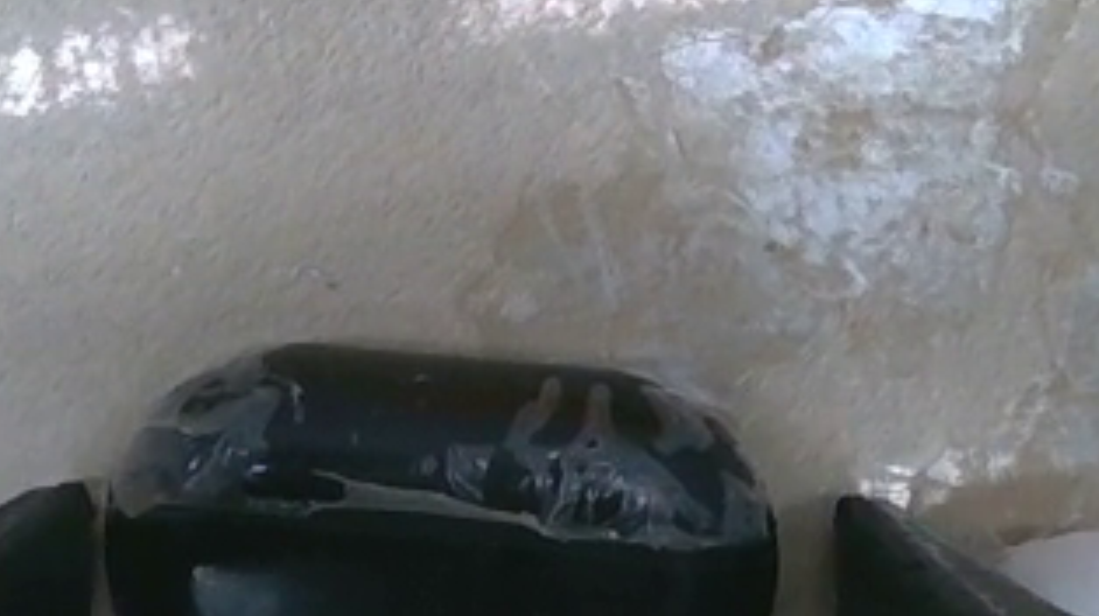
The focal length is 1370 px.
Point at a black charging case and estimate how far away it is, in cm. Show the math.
Location: (365, 540)
Endpoints: (106, 521), (775, 577)
Span in the image = √((775 - 106)² + (577 - 521)²) = 671 px
Physical span ≈ 6.5 cm
Distance from the camera = focal length · physical span / span in the image = 1370 · 6.5 / 671 = 13.3 cm
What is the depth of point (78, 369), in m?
0.15
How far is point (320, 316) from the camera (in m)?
0.15
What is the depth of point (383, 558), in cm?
12.7
